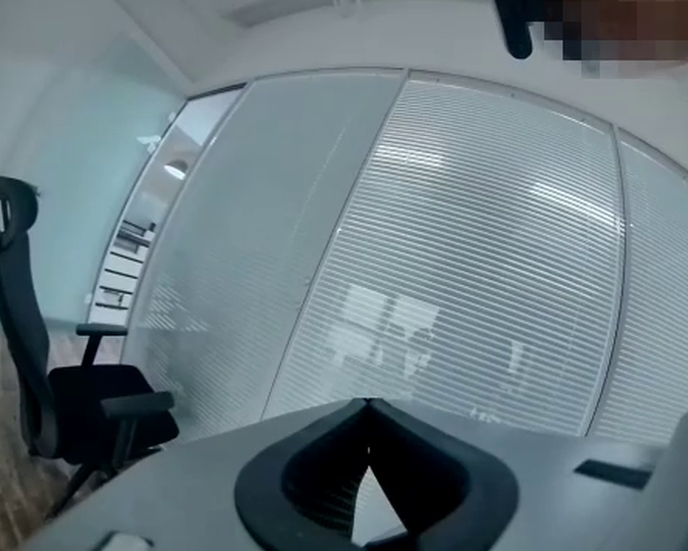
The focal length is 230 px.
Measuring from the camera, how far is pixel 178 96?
167.7 centimetres

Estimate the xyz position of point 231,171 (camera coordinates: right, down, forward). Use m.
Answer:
(-0.633, -0.584, 1.193)

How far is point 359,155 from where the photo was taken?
3.132 ft

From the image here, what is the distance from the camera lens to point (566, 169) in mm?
671

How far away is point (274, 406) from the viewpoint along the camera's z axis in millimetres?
799

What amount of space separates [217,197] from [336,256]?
81.0cm

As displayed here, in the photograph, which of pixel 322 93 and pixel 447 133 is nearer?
pixel 447 133

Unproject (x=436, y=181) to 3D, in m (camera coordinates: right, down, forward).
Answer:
(0.350, -0.362, 0.822)

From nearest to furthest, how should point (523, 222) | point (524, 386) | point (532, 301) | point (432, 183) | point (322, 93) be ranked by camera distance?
point (524, 386), point (532, 301), point (523, 222), point (432, 183), point (322, 93)

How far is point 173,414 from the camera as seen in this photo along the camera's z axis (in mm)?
960

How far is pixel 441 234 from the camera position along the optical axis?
0.77 meters

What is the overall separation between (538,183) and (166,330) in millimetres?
1858

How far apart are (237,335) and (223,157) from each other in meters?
1.05

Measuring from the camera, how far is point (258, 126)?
4.026 ft

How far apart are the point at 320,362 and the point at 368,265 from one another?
384 mm

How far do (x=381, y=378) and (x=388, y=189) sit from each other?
27.28 inches

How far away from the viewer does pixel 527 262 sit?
657 millimetres

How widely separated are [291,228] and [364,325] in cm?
50.4

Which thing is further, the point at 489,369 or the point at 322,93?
the point at 322,93

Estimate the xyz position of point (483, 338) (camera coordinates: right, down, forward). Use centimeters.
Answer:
(43.8, 19.7, 64.9)

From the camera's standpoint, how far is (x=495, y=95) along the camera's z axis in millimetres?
838

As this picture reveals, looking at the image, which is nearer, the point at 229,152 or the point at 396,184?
the point at 396,184

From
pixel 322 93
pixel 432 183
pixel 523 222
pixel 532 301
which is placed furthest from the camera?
pixel 322 93
